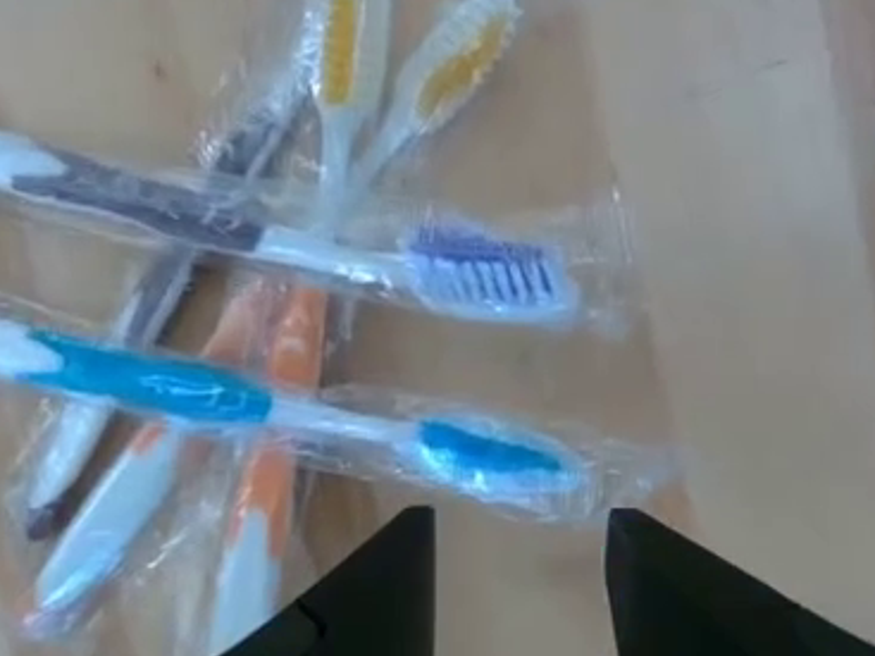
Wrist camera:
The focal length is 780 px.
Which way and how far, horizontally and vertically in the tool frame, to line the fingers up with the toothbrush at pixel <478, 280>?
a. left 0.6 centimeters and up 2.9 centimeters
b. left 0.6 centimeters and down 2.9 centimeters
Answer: a.
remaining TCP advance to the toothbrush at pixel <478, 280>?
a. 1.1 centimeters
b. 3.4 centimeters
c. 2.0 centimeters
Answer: b.
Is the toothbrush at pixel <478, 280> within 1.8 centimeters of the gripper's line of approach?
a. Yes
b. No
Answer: b.
